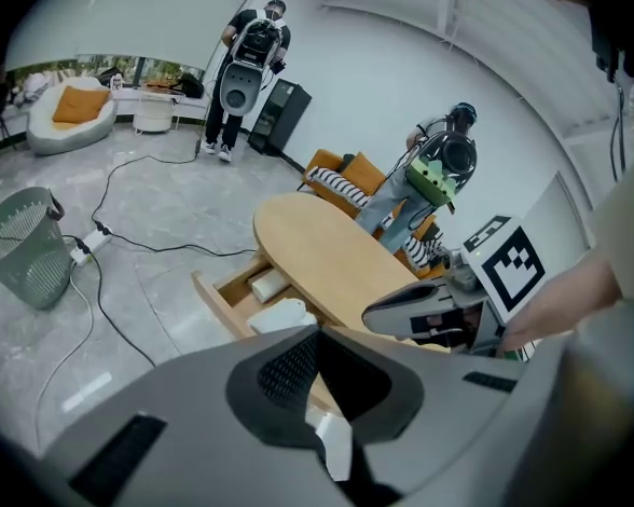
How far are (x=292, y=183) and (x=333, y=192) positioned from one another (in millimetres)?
615

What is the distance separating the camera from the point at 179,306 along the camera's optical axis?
0.489 meters

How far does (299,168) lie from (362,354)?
263.6 centimetres

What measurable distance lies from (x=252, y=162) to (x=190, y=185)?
39.07 inches

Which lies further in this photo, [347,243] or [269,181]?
[269,181]

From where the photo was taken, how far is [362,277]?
0.442 m

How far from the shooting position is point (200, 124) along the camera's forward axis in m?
1.661

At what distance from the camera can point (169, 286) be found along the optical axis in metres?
0.509

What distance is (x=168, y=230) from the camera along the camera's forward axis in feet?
2.106

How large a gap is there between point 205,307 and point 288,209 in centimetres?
49.4

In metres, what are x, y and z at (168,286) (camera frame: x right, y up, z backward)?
(-0.583, -0.132, -0.507)

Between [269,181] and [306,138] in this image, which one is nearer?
[269,181]

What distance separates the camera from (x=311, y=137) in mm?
2052

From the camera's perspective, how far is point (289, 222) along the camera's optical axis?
1.395 feet

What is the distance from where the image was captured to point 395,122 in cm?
152.3

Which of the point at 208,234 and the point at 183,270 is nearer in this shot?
the point at 183,270

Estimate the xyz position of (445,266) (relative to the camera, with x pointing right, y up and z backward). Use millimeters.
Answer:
(151, -16, -161)
